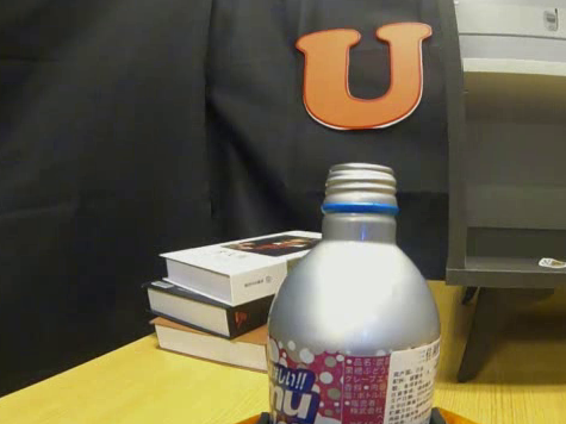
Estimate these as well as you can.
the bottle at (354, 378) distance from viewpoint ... 9.3cm
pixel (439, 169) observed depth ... 70.3cm
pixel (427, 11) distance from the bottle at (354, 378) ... 90.7cm
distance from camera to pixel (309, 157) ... 84.1cm
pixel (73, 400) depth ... 31.8cm
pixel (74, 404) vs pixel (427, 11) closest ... pixel (74, 404)
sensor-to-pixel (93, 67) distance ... 75.3cm
